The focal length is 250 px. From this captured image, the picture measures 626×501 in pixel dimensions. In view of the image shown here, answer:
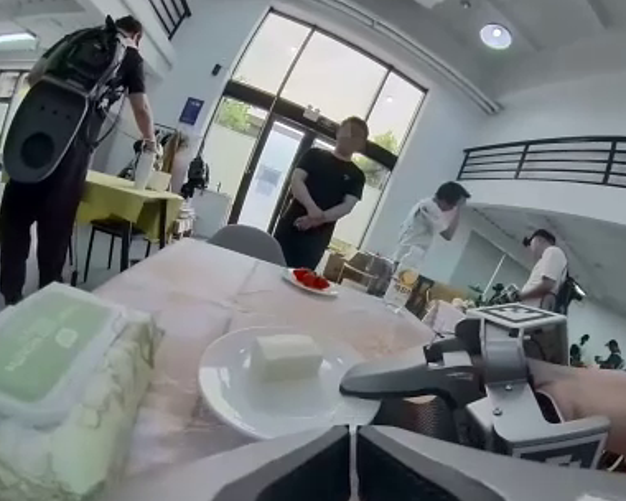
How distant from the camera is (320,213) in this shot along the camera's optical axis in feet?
4.716

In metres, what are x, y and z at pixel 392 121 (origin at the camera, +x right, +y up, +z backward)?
(1.424, 2.516, -4.494)

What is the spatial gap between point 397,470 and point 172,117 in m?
4.803

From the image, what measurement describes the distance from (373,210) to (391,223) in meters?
0.430

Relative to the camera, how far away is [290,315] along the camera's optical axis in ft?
1.287

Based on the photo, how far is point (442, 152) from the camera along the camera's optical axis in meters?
4.556

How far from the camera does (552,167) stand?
2.712 m

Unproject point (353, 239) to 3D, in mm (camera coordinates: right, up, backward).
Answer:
(770, 219, -4806)

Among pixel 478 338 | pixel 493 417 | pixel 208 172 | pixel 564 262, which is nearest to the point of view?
pixel 493 417

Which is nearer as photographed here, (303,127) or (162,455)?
(162,455)

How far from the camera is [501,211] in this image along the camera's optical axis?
3.701 m

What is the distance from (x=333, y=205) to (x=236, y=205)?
322.5 cm

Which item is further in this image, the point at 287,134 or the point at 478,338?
the point at 287,134

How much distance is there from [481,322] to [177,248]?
0.559 meters

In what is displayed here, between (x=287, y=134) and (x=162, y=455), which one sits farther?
(x=287, y=134)

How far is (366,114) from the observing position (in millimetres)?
4408

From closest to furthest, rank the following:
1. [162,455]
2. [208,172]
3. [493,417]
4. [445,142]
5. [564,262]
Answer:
[493,417] < [162,455] < [564,262] < [208,172] < [445,142]

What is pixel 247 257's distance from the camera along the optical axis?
2.098 ft

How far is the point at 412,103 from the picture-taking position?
4.451 meters

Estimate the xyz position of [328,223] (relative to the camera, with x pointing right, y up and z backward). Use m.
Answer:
(0.091, 0.163, -1.505)

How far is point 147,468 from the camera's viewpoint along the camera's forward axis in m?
0.096

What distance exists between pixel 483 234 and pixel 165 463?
5962 millimetres

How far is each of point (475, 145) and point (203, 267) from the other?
578.1 centimetres
